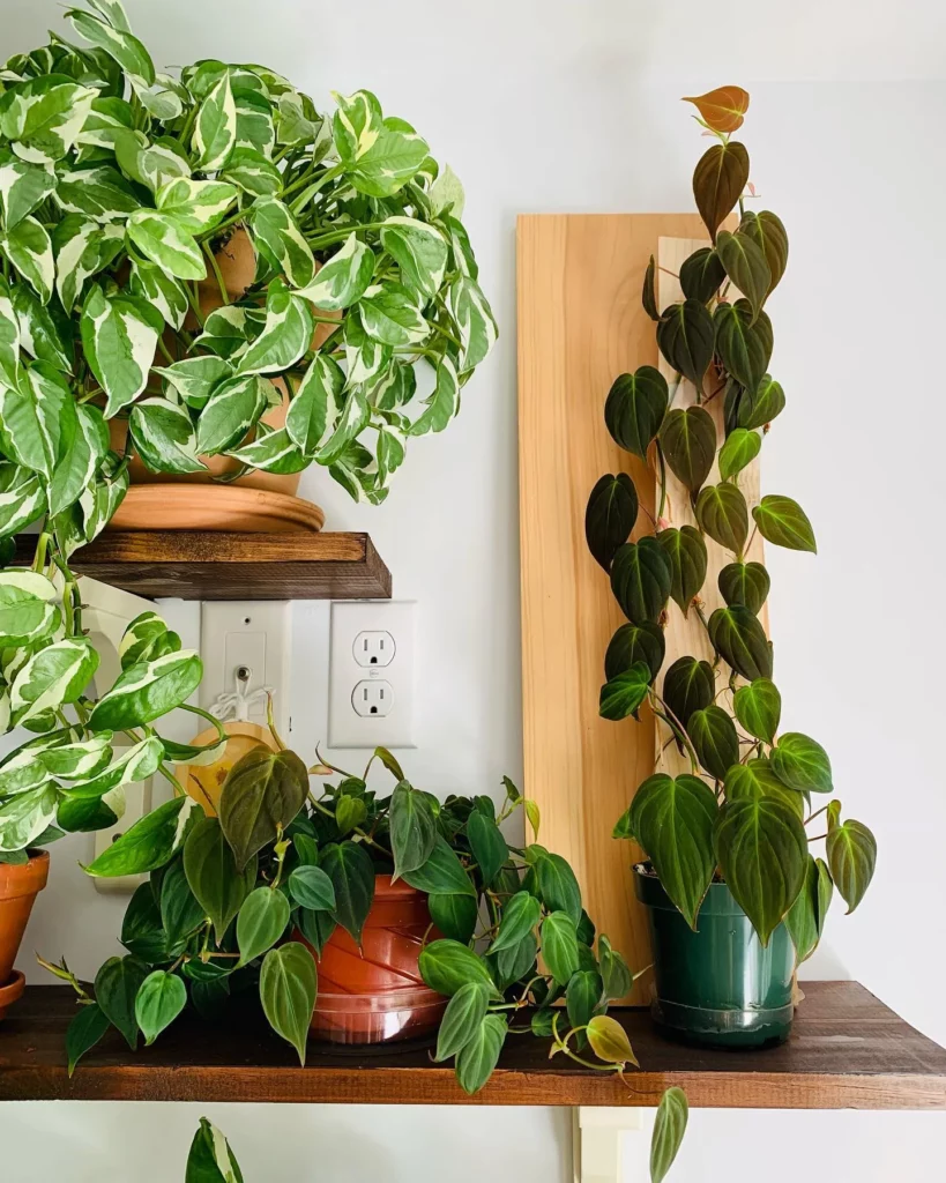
max dimension of the philodendron micans plant at (668,578)	620 mm
the green plastic nursery pot at (716,972)_width	108 mm
est. length of the terracotta saucer at (215,508)	139 mm
the pine board leaning on wall at (553,545) size along longest axis	632 mm
the white outlet cover plate at (360,674) len	117 mm
width of the terracotta pot at (378,974)	110 mm
the white outlet cover plate at (360,674) span across	67 mm
farther object (the pine board leaning on wall at (553,545) | the green plastic nursery pot at (716,972))	the pine board leaning on wall
